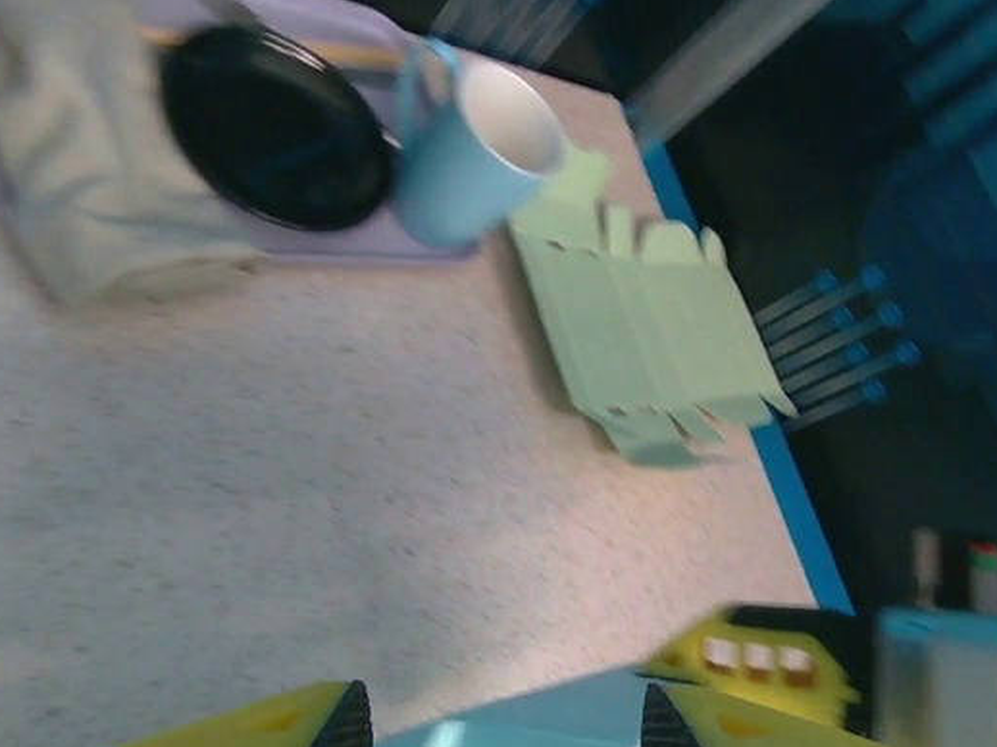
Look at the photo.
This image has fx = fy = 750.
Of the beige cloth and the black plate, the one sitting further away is the black plate.
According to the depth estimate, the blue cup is 43.9cm from the camera.
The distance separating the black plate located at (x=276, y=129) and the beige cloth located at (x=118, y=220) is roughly 15.2cm.
